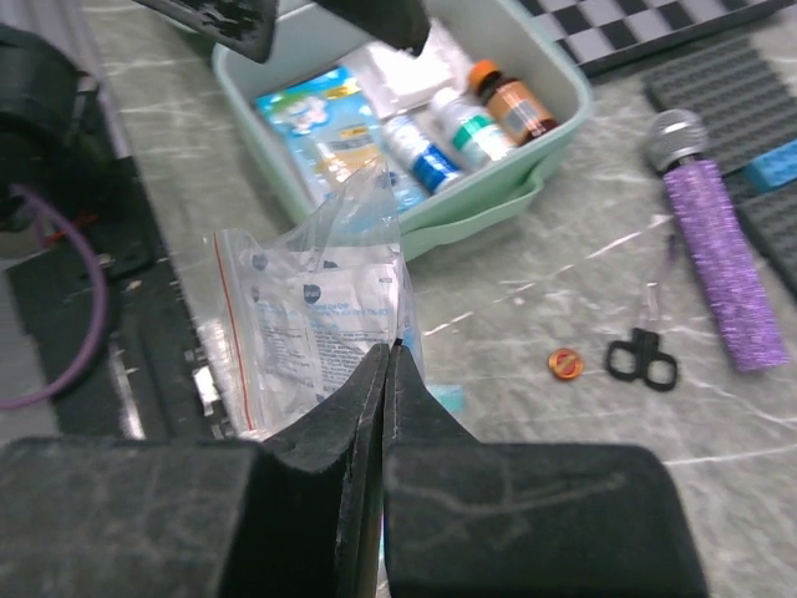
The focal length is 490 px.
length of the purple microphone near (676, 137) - 0.24 m
